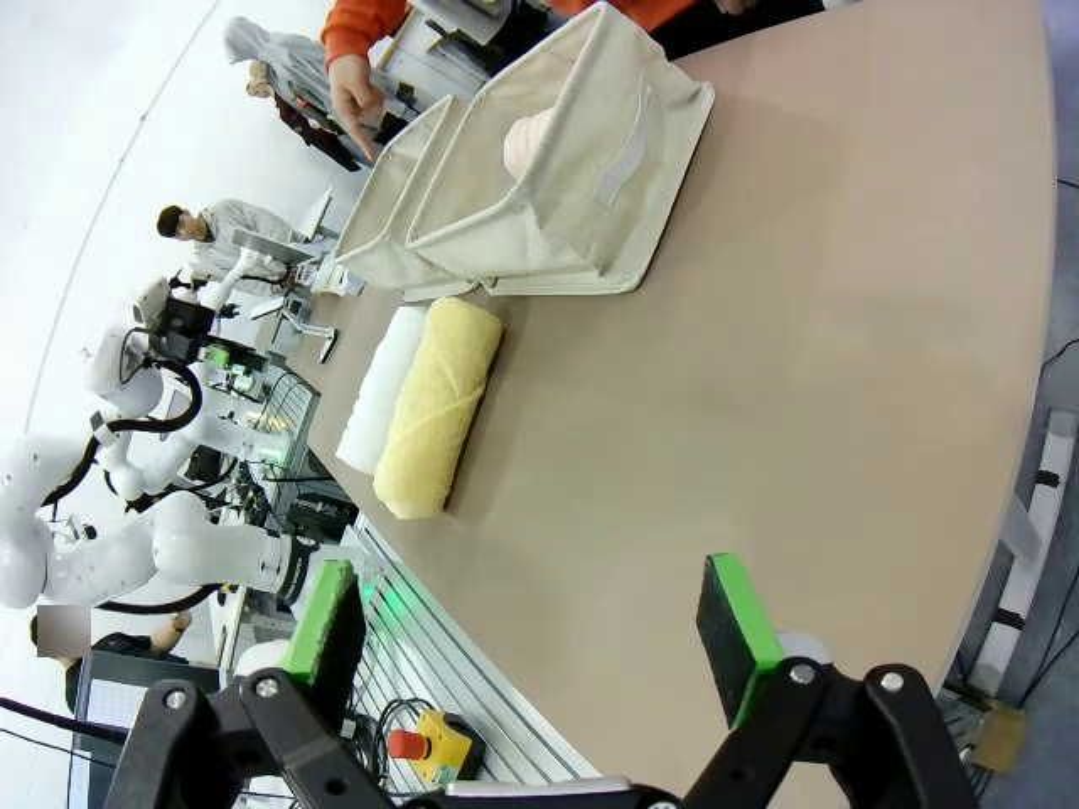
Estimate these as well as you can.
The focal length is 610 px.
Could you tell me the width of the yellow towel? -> 3.1 in
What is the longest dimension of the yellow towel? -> 8.7 in
